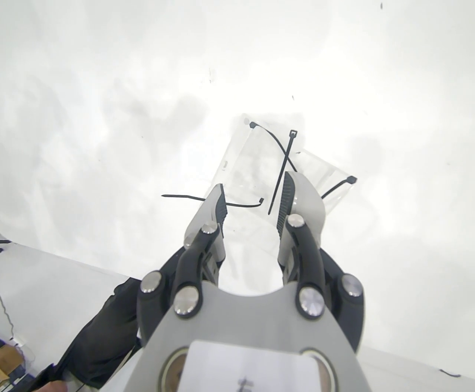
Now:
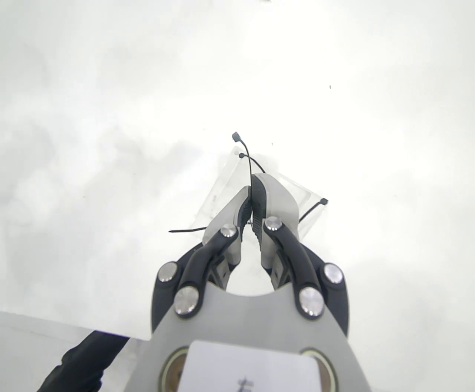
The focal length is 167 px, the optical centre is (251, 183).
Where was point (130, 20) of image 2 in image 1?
out of view
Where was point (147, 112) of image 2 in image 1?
[147, 62]
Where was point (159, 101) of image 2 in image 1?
[159, 46]
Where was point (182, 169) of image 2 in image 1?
[190, 132]
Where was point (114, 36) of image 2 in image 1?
out of view
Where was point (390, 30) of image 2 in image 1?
out of view
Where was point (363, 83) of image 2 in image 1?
[433, 4]
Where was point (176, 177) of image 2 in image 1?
[184, 141]
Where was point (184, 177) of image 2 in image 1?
[193, 141]
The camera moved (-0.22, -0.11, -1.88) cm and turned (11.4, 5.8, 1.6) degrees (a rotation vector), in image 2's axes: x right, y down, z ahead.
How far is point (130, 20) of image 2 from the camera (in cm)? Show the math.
Match in image 1: out of view, so can't triangulate
Estimated depth ~ 17.9 cm
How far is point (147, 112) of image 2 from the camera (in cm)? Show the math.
Match in image 1: (147, 62)
Lens distortion: small
Corrected for the turn = (147, 62) rotated by (-11.4, -5.8, -1.6) degrees = (133, 104)
Shift in x = 133 - 147 = -14 px
Pixels from centre = 133 - 251 = -118 px
Depth = (focal length * move right - pixels from centre * move ahead) / shift = (167 * (-0.22) - (-118) * (-1.88)) / (-14) = (-36.74 - 221.84) / (-14) = -258.58 / (-14) = 18.5 cm
